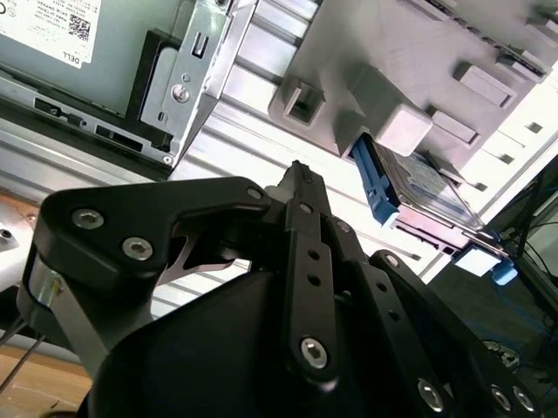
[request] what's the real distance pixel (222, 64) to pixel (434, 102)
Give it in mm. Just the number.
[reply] 207
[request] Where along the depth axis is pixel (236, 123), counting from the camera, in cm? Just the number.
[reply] 36.2
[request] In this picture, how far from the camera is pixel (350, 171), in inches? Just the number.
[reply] 15.4
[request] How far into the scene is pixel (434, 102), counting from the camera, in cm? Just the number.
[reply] 33.5
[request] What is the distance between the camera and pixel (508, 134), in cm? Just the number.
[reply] 36.1
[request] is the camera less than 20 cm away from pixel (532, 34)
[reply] no
